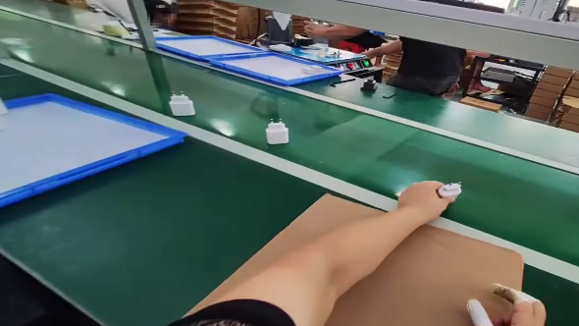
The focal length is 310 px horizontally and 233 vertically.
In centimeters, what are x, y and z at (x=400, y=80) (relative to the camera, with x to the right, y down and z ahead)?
(45.7, -48.3, 126.9)

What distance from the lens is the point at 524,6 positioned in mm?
2035

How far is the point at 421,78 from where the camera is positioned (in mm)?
1203

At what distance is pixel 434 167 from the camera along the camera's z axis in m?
0.700

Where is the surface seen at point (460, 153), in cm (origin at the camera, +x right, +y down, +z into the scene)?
(44.5, -3.0, 74.7)

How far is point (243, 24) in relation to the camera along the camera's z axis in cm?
485.2

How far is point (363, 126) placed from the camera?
922 mm

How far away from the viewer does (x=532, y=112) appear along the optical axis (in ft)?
8.137

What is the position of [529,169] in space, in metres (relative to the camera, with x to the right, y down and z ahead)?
(0.592, 0.033, 0.639)

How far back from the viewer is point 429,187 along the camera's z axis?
1.715 feet

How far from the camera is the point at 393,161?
29.04 inches

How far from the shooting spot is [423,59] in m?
1.167
